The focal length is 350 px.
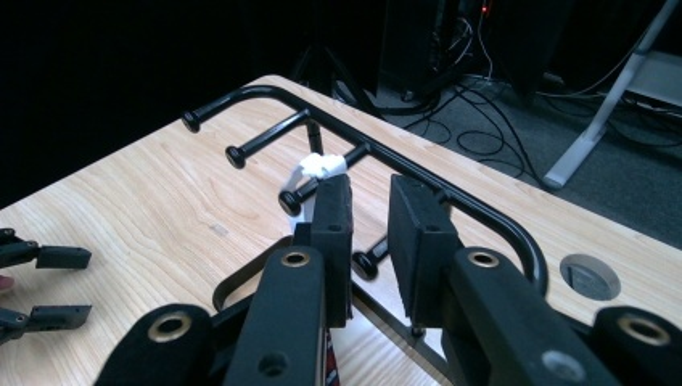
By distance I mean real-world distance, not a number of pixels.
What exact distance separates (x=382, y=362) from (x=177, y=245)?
9.39 inches

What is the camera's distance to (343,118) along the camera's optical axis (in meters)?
0.514

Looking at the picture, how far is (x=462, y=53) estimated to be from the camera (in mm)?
1673

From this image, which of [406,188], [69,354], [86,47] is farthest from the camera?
[86,47]

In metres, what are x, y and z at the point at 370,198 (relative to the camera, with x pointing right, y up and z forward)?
(0.035, -0.007, 0.401)

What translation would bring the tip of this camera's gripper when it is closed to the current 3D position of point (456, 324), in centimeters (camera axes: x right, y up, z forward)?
(1.5, -2.1, -4.0)

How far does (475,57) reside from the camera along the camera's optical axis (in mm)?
1694

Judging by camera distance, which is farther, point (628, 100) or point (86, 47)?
point (628, 100)

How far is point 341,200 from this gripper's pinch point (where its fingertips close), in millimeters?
21

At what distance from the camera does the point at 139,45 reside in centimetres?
106.0

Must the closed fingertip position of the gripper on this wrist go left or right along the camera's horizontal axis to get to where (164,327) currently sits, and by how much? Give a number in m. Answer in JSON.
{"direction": "left", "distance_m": 0.038}

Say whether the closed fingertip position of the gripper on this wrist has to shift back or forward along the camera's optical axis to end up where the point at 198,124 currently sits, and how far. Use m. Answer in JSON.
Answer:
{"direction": "forward", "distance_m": 0.085}

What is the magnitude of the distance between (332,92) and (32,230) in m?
1.316

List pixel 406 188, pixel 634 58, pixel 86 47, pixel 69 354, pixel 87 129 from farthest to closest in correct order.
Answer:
pixel 634 58 → pixel 87 129 → pixel 86 47 → pixel 69 354 → pixel 406 188

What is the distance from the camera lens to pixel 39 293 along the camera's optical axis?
0.335 metres

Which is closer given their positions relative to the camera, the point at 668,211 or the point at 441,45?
the point at 668,211

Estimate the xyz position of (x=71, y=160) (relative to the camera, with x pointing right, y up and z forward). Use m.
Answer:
(-0.795, 0.097, 1.026)

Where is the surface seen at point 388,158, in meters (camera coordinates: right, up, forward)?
(0.022, 0.016, 0.162)

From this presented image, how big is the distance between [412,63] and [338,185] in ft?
5.042

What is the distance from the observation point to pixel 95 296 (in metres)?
0.330

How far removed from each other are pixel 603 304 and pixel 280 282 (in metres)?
0.348

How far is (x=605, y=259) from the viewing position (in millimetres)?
333

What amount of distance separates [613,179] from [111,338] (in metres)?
1.576

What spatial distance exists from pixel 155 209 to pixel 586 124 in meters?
1.744

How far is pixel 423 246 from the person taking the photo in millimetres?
77

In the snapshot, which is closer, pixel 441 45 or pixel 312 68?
pixel 312 68

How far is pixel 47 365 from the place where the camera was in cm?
28.8
